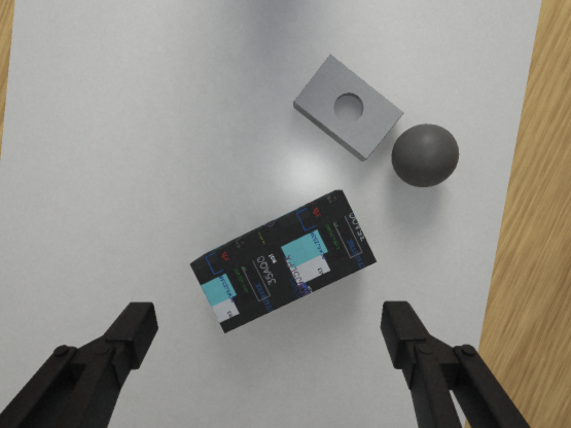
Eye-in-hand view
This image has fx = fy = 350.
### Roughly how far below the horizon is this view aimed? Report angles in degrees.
86°.

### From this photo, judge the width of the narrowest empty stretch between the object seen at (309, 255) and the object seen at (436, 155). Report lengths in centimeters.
3.8 centimetres.

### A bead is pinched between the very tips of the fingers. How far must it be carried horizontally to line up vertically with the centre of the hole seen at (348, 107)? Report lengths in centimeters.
11.8 centimetres.

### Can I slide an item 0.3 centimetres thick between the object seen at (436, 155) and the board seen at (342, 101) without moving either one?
Yep.

